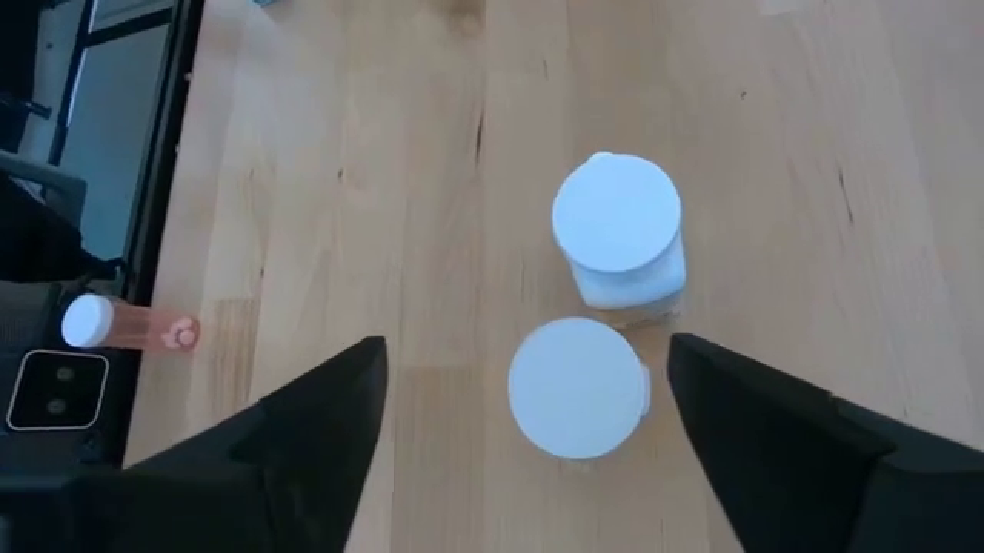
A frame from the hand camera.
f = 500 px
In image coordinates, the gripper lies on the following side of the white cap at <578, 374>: left.
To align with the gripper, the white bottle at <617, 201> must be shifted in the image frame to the left.
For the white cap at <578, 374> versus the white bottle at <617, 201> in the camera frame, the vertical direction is down.
